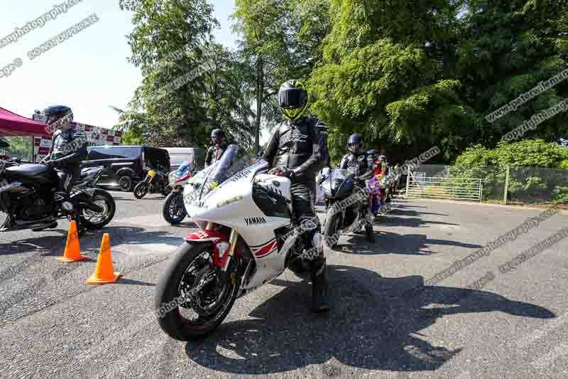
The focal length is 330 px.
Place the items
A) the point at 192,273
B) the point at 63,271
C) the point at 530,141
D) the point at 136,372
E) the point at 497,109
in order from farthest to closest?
the point at 497,109 → the point at 530,141 → the point at 63,271 → the point at 192,273 → the point at 136,372

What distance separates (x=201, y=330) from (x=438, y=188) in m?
18.4

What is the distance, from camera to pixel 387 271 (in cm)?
425

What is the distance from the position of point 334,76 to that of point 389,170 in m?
10.8

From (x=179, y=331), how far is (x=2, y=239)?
4.67 meters

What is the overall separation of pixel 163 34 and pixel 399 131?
21.8 m

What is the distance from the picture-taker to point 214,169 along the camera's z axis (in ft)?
8.96

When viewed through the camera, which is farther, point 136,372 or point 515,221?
point 515,221

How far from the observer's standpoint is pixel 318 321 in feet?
9.22

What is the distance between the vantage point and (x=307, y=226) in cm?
311

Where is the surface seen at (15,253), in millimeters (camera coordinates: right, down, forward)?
(-3674, 874, 4461)

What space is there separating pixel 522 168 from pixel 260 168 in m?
16.1

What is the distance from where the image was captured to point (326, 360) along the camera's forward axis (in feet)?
7.38

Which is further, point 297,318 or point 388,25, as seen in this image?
point 388,25

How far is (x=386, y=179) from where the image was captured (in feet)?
33.5

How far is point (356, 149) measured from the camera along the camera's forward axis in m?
6.56

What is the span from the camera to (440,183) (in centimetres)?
1819

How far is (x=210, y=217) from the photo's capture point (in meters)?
2.39

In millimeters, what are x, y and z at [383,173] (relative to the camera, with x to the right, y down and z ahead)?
(2907, -479, 9578)

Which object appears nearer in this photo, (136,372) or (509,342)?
(136,372)

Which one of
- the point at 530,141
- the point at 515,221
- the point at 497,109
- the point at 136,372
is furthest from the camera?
the point at 497,109

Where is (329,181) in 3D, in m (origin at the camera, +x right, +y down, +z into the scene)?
(0.73, -0.13, 5.31)

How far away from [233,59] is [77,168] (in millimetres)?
27394
